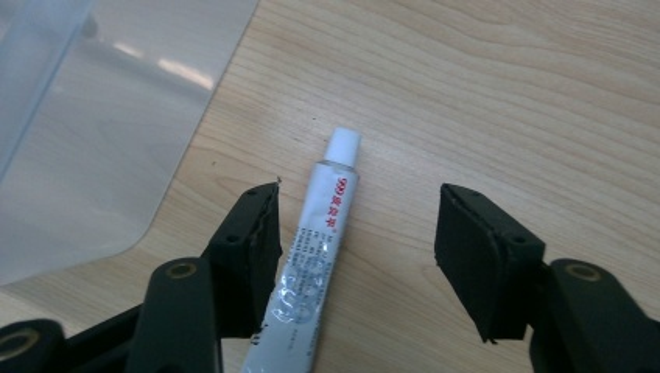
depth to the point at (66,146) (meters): 0.167
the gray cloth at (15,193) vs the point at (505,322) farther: Not in frame
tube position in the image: (312,263)
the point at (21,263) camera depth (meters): 0.163
